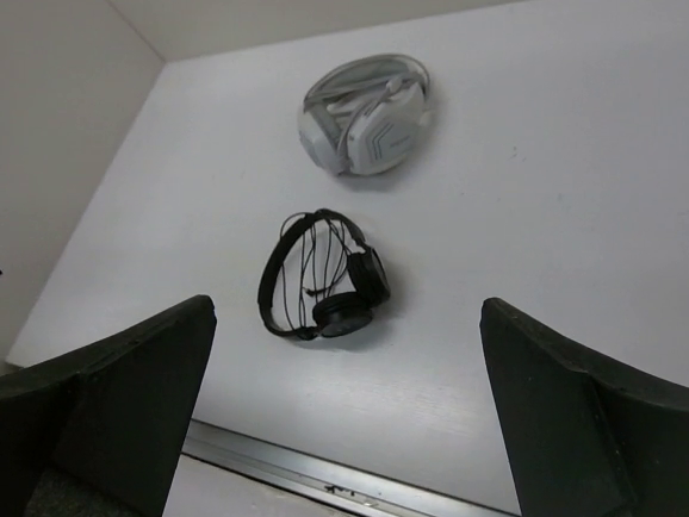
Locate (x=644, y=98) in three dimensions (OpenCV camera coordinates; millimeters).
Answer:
(363, -194, 542)

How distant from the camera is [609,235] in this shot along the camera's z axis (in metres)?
0.49

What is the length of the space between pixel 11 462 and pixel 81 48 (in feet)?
3.43

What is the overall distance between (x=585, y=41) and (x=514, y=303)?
38.9cm

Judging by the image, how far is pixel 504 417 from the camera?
0.12m

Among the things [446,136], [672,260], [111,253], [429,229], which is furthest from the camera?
[111,253]

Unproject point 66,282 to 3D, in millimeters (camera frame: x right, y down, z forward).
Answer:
(-497, 43, 852)

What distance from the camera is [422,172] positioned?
0.63 metres

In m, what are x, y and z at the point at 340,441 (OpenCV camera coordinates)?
(-0.004, 0.201, 0.518)

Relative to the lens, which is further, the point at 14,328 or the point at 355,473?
the point at 14,328

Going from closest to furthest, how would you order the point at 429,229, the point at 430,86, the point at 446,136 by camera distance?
the point at 429,229 < the point at 446,136 < the point at 430,86

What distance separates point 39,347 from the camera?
80.3cm

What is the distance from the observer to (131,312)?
2.452 ft

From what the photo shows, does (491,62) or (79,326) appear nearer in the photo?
(491,62)

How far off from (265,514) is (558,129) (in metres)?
0.57

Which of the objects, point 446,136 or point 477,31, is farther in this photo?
point 477,31

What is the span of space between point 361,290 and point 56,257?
0.67m

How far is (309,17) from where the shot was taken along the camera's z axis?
833mm

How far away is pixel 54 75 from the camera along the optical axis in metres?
0.86

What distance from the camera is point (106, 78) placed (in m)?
0.95

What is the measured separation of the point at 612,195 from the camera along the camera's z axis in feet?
1.67

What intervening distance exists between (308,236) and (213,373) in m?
0.22

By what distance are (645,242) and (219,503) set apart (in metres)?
0.55
